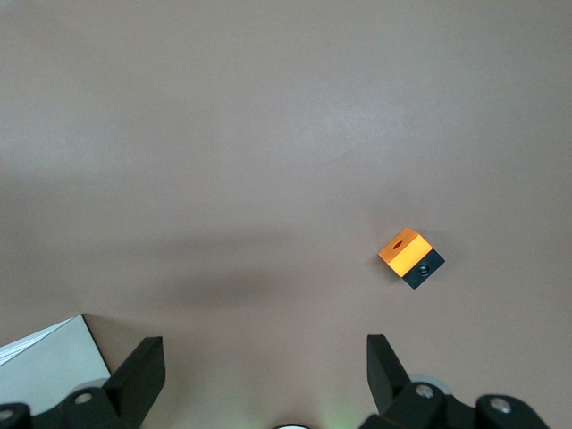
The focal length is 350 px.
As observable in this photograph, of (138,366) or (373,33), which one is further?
(373,33)

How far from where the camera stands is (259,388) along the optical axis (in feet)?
2.258

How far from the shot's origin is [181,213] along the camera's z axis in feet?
2.110

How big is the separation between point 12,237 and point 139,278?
256 mm

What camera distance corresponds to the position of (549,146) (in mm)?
606

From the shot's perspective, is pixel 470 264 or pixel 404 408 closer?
pixel 404 408

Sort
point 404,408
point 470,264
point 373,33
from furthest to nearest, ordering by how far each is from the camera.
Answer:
1. point 470,264
2. point 373,33
3. point 404,408

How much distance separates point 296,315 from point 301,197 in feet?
0.745

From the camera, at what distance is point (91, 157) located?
2.078 ft

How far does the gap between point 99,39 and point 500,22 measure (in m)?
0.692

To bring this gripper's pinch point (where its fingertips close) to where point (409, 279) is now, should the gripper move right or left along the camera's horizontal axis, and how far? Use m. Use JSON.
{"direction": "right", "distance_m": 0.212}

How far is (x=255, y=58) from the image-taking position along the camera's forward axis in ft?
1.971

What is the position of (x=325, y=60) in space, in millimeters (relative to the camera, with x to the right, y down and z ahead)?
(65, -270, 598)

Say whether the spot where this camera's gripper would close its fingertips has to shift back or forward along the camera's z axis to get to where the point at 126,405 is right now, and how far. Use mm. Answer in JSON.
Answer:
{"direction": "back", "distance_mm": 46}

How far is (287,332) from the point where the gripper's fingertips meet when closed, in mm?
532

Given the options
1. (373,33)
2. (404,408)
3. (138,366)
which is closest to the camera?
(404,408)

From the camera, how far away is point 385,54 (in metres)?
0.593

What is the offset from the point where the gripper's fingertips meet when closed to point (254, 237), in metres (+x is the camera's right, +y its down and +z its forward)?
(-0.052, -0.020, 0.482)

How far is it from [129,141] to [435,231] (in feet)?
1.917

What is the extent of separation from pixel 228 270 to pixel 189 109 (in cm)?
30.3

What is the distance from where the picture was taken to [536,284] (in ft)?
2.104

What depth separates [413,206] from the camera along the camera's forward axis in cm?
62.9

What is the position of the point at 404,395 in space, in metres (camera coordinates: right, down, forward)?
(0.036, 0.055, 0.105)

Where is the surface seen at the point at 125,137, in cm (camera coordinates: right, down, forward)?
(-29.6, -14.3, 62.7)

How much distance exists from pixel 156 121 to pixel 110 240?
0.243 m

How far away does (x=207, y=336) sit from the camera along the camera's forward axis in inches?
26.57
